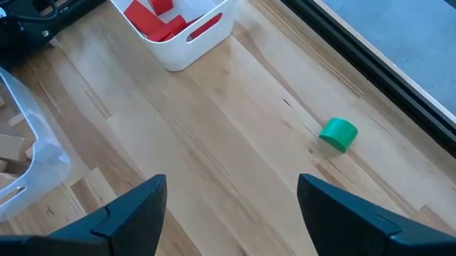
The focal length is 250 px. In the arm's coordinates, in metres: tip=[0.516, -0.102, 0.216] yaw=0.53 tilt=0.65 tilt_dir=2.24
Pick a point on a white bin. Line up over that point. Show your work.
White bin: pixel (177, 51)
Spot straight below the gripper: (238, 204)
Error right in the picture ≈ -0.071 m
Error up in the picture ≈ 0.185 m
Picture right, in the arm's axes = (cos(yaw), sin(yaw)) = (cos(0.53), sin(0.53)) = (0.863, 0.506)
Picture up, in the arm's axes = (-sin(yaw), cos(yaw)) = (-0.506, 0.863)
Move = error right × picture right + error up × picture up = -0.071 × (0.863, 0.506) + 0.185 × (-0.506, 0.863) = (-0.155, 0.124) m
New position = tip + move = (0.516, -0.102) + (-0.155, 0.124) = (0.361, 0.022) m
Length of the move = √((-0.155)² + 0.124²) = 0.198 m
Lined up to begin with (within 0.02 m)? 0.198 ≥ 0.02, so no
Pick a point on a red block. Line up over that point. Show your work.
Red block: pixel (144, 19)
Spot straight below the gripper: (238, 204)
Error right in the picture ≈ -0.125 m
Error up in the picture ≈ 0.253 m
Picture right, in the arm's axes = (cos(yaw), sin(yaw)) = (cos(0.53), sin(0.53)) = (0.863, 0.506)
Picture up, in the arm's axes = (-sin(yaw), cos(yaw)) = (-0.506, 0.863)
Move = error right × picture right + error up × picture up = -0.125 × (0.863, 0.506) + 0.253 × (-0.506, 0.863) = (-0.236, 0.155) m
New position = tip + move = (0.516, -0.102) + (-0.236, 0.155) = (0.280, 0.053) m
Length of the move = √((-0.236)² + 0.155²) = 0.282 m
Lined up to begin with (within 0.02 m)? 0.282 ≥ 0.02, so no
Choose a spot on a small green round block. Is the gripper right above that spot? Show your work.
Small green round block: pixel (339, 133)
Spot straight below the gripper: (238, 204)
Error right in the picture ≈ 0.127 m
Error up in the picture ≈ 0.084 m
Picture right, in the arm's axes = (cos(yaw), sin(yaw)) = (cos(0.53), sin(0.53)) = (0.863, 0.506)
Picture up, in the arm's axes = (-sin(yaw), cos(yaw)) = (-0.506, 0.863)
Move = error right × picture right + error up × picture up = 0.127 × (0.863, 0.506) + 0.084 × (-0.506, 0.863) = (0.067, 0.137) m
New position = tip + move = (0.516, -0.102) + (0.067, 0.137) = (0.583, 0.035) m
Length of the move = √(0.067² + 0.137²) = 0.153 m
Lined up (within 0.02 m)? 0.153 ≥ 0.02, so no
